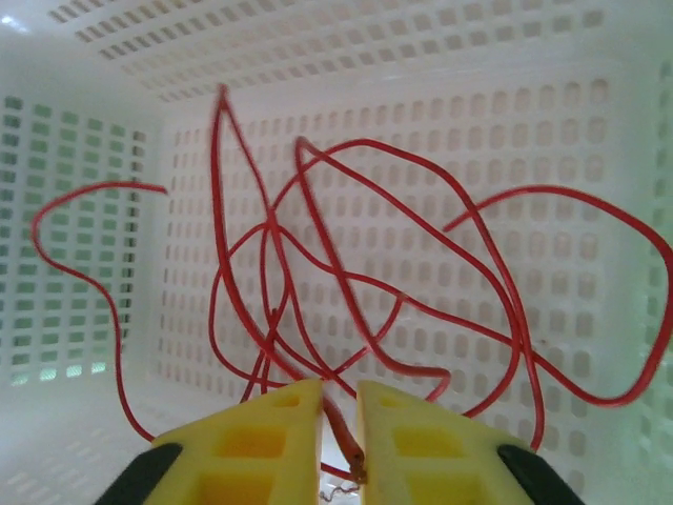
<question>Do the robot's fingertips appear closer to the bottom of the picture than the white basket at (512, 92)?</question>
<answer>Yes.</answer>
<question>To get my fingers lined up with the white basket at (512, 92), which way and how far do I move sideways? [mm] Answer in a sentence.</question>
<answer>The arm's lateral step to align the jaws with the white basket at (512, 92) is 75 mm to the right.</answer>
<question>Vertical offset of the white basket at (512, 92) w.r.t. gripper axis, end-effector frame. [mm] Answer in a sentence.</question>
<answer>From the hand camera's perspective, the white basket at (512, 92) is offset from the gripper centerline by 54 mm up.</answer>
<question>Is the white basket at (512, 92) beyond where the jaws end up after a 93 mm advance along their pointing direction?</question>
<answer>Yes.</answer>
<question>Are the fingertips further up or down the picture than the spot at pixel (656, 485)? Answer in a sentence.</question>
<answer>In the picture, the fingertips appear further up.</answer>
